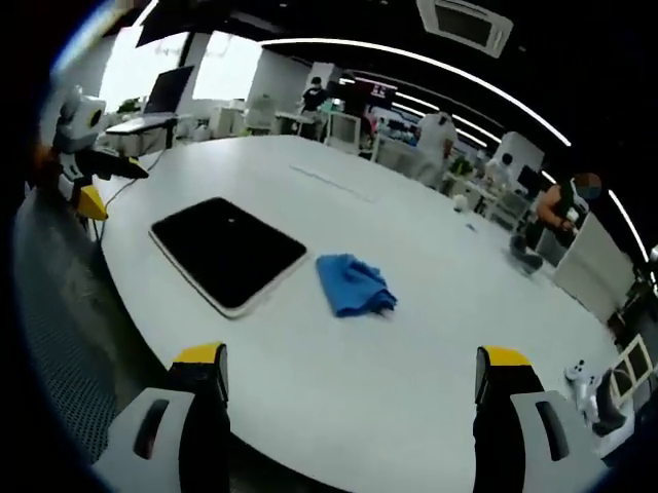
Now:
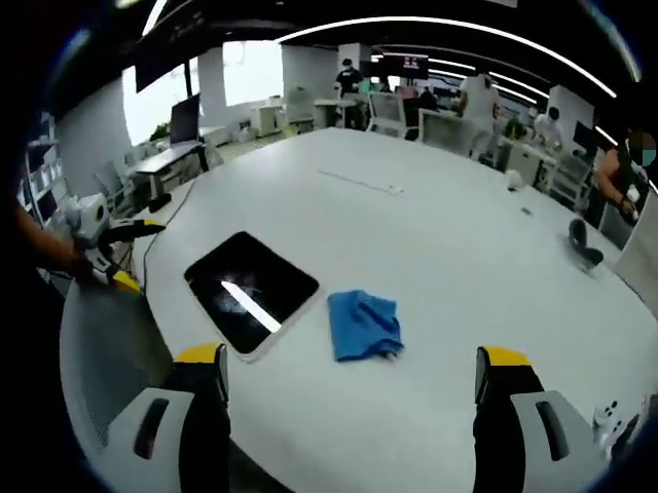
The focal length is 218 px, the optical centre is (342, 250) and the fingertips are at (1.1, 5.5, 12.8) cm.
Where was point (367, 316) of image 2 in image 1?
[360, 274]
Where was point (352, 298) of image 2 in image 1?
[342, 260]
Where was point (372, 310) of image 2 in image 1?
[364, 269]
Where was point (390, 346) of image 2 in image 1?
[388, 297]
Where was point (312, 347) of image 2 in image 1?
[303, 304]
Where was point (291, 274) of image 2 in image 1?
[276, 238]
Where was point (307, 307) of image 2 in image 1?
[295, 269]
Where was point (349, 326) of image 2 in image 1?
[342, 282]
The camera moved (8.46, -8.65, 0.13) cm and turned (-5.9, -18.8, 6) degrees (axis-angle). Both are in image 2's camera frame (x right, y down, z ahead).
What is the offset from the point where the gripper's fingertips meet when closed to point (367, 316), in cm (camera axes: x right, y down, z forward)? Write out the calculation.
Same point in image 1: (360, 274)
Lens distortion: small
Corrected for the turn = (360, 274) rotated by (5.9, 18.8, -6) degrees = (438, 246)
Shift in x = 438 - 367 = 71 px
Pixels from centre = 438 - 342 = 96 px
Depth = (focal length * move right - pixels from centre * move ahead) / shift = (218 * 8.46 - 96 * 0.13) / 71 = (1844.28 - 12.48) / 71 = 1831.8 / 71 = 25.8 cm
Right of the camera: about 3.0 cm
Down from the camera: about 8.2 cm
Offset = (right, down, depth) - fingertips = (3.0, 8.2, 25.8) - (1.1, 5.5, 12.8) = (1.9, 2.7, 13.0) cm
Is that point where the fingertips would close? no
